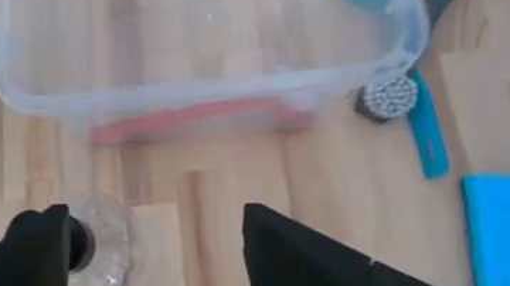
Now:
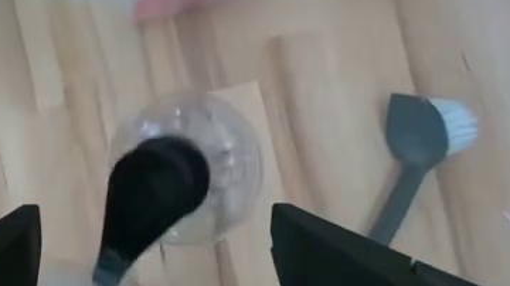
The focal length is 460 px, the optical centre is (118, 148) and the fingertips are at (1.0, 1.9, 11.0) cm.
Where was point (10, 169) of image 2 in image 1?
out of view
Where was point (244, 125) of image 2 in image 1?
[161, 235]
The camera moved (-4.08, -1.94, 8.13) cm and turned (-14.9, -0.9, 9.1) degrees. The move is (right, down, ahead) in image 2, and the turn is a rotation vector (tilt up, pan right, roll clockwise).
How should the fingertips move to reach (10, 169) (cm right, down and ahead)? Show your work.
Same point in image 1: out of view, so can't triangulate
Depth by eye ≈ 35.6 cm
Right of the camera = (x - centre x) × depth / focal length = (10 - 118) × 35.6 / 460 = -8.4 cm
Down from the camera = (y - centre y) × depth / focal length = (169 - 148) × 35.6 / 460 = 1.6 cm
Offset = (right, down, depth) - fingertips = (-8.4, 1.6, 35.6) - (1.0, 1.9, 11.0) = (-9.4, -0.3, 24.6) cm
Between the fingers? no
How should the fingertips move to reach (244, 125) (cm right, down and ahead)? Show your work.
Same point in image 1: (161, 235)
Lens distortion: small
With the camera's turn undone = (161, 235) rotated by (14.9, 0.9, -9.1) degrees = (171, 106)
Shift in x = 171 - 244 = -73 px
Pixels from centre = 171 - 118 = 53 px
Depth = (focal length × move right - pixels from centre × move ahead) / shift = (460 × (-4.08) - 53 × 8.13) / (-73) = (-1876.8 - 430.89) / (-73) = -2307.69 / (-73) = 31.6 cm
Right of the camera = (x - centre x) × depth / focal length = (244 - 118) × 31.6 / 460 = 8.7 cm
Down from the camera = (y - centre y) × depth / focal length = (125 - 148) × 31.6 / 460 = -1.6 cm
Offset = (right, down, depth) - fingertips = (8.7, -1.6, 31.6) - (1.0, 1.9, 11.0) = (7.7, -3.5, 20.6) cm
Between the fingers? no
